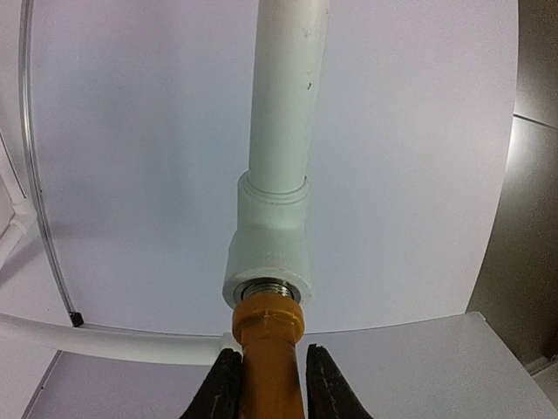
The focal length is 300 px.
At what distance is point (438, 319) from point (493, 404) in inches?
10.43

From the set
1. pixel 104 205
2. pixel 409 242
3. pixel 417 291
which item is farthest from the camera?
pixel 417 291

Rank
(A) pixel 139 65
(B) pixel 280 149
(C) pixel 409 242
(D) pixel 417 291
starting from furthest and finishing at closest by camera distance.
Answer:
(D) pixel 417 291
(C) pixel 409 242
(A) pixel 139 65
(B) pixel 280 149

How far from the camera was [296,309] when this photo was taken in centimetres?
9.9

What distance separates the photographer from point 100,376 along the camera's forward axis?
43.6cm

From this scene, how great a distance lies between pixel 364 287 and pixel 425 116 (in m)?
0.344

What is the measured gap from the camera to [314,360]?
82 mm

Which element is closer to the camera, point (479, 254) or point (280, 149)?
point (280, 149)

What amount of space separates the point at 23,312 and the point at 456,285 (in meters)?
0.872

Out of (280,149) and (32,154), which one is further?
(32,154)

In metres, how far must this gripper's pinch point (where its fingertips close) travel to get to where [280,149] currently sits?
0.076

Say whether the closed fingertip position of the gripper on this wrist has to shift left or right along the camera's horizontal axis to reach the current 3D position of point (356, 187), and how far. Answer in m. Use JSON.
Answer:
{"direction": "right", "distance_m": 0.138}

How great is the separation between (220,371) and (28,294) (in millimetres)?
511

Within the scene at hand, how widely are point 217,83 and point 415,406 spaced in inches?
24.77

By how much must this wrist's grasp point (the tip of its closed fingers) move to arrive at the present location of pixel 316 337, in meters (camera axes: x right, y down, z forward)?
(0.089, 0.215, 0.495)

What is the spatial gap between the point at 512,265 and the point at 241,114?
31.95 inches

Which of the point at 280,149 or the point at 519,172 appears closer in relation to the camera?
the point at 280,149

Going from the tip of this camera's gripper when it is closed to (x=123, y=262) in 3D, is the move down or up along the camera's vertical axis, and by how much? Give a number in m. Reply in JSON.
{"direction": "down", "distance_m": 0.046}

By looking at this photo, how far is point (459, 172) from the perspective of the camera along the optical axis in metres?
0.499

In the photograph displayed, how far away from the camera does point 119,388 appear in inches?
16.59

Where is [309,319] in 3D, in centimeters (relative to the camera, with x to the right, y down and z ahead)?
(7.4, 22.4, 58.5)

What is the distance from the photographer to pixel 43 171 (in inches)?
17.11

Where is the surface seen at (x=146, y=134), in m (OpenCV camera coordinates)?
(-0.199, -0.119, 0.437)

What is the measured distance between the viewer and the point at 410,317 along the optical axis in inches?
24.18

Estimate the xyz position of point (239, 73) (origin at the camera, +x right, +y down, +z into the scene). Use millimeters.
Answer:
(-50, -203, 415)

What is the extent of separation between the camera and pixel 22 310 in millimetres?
356

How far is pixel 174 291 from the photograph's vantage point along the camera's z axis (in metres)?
0.541
